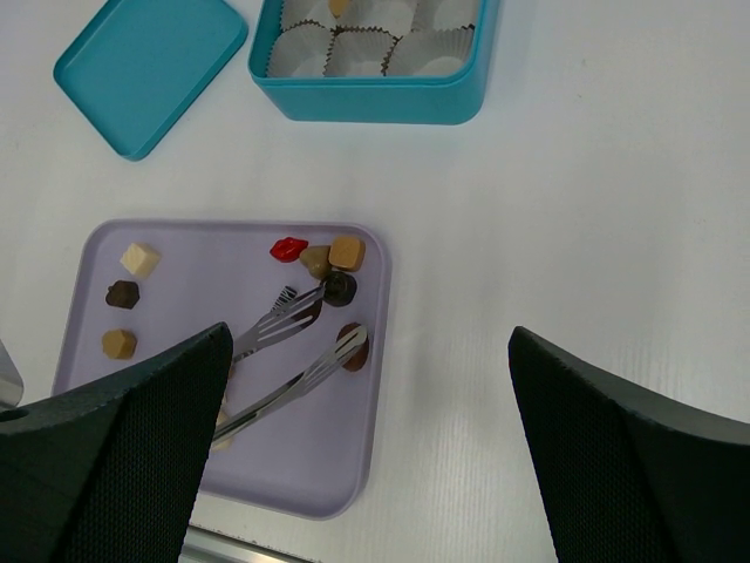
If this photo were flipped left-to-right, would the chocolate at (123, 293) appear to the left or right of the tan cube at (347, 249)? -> Right.
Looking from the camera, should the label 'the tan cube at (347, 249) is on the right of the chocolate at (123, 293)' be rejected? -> No.
